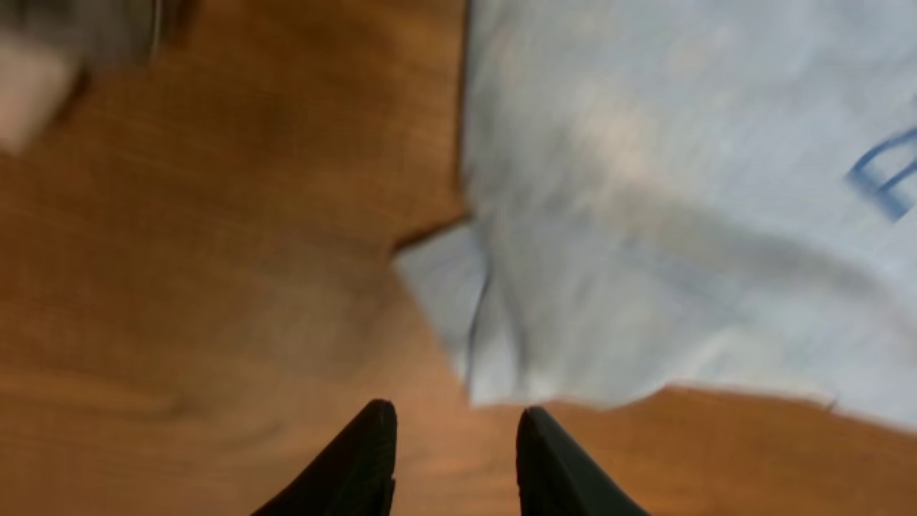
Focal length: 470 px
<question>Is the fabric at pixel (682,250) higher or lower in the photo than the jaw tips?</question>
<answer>Higher.</answer>
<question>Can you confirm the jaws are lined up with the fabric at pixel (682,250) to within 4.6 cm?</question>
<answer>Nope.</answer>
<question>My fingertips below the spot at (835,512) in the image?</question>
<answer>Nope.</answer>
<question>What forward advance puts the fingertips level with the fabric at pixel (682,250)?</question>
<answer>About 8.4 cm.</answer>
